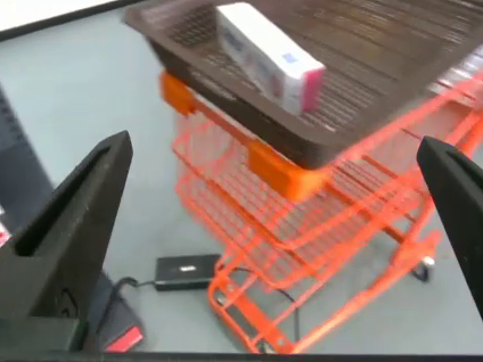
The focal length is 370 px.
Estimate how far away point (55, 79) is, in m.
2.012
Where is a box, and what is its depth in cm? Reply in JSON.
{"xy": [277, 64], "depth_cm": 41.4}
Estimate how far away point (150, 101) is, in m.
1.909
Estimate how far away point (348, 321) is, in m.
1.013
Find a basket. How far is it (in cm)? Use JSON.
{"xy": [391, 22], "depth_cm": 55.1}
